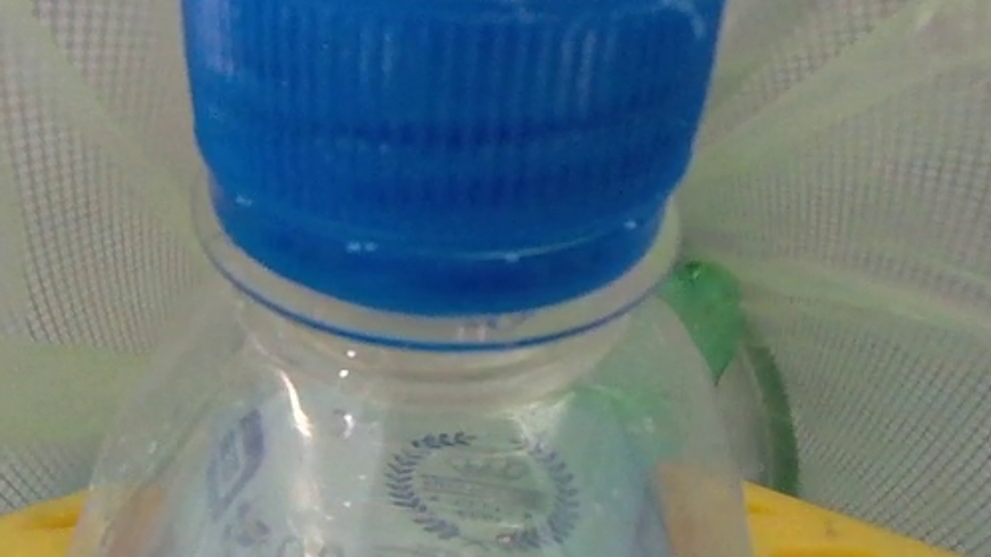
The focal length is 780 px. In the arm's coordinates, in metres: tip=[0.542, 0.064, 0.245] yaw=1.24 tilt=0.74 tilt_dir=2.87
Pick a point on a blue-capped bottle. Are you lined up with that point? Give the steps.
Blue-capped bottle: at (438, 474)
Going straight down, the gripper lands at: (395, 511)
Offset right in the picture ≈ 0.006 m
Offset up in the picture ≈ 0.005 m
Picture right, in the arm's axes = (cos(yaw), sin(yaw)) = (cos(1.24), sin(1.24)) = (0.325, 0.946)
Picture up, in the arm's axes = (-sin(yaw), cos(yaw)) = (-0.946, 0.325)
Move = offset right × picture right + offset up × picture up = 0.006 × (0.325, 0.946) + 0.005 × (-0.946, 0.325) = (-0.003, 0.007) m
Goal = tip + move = (0.542, 0.064) + (-0.003, 0.007) = (0.539, 0.071) m
Length of the move = √((-0.003)² + 0.007²) = 0.008 m
Lined up (within 0.02 m)? 0.008 < 0.02, so yes
